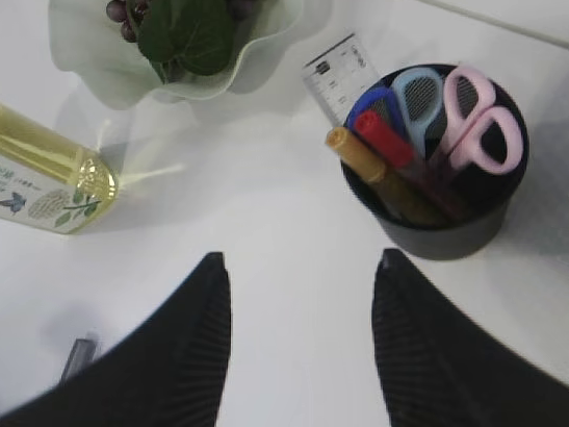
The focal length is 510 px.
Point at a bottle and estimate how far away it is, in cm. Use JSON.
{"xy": [32, 177], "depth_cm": 32.3}
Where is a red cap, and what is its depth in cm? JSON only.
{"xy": [371, 127], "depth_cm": 22.4}
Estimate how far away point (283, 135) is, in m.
0.371
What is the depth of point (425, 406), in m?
0.080
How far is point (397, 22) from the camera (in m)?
0.375
